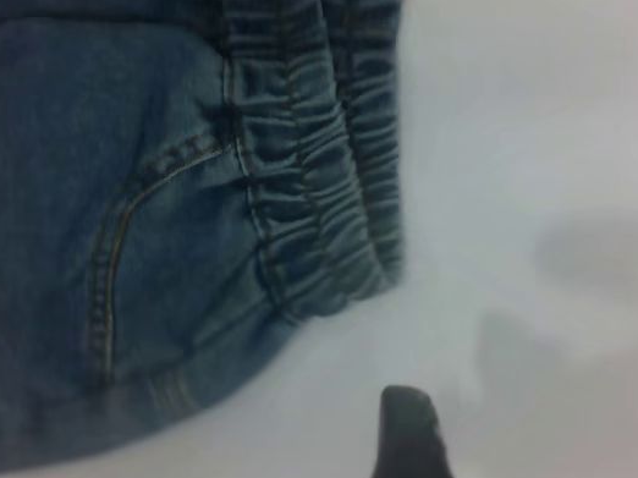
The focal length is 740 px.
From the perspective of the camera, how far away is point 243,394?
27.8 cm

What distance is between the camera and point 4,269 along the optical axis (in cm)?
29.2

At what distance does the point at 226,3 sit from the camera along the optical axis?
0.893 ft

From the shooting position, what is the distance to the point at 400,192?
269mm

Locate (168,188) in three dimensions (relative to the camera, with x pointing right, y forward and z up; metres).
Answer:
(-0.057, 0.277, 0.019)

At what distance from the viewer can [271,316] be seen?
0.865ft

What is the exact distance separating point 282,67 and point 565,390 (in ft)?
0.487

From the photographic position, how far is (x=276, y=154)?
26.6 centimetres

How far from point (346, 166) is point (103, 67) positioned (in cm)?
10.4

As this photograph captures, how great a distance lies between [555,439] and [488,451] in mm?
23

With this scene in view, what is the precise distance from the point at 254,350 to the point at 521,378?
93 millimetres

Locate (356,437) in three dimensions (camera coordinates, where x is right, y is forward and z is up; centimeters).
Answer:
(1.3, 26.9, -7.1)

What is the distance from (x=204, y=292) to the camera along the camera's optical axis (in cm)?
27.2

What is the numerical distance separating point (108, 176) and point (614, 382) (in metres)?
0.195

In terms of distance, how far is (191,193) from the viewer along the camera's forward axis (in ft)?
0.901

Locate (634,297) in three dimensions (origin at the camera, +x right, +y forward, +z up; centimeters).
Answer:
(10.5, 25.3, -2.0)

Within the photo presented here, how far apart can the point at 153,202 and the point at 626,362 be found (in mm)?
175

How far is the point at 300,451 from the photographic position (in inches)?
10.76
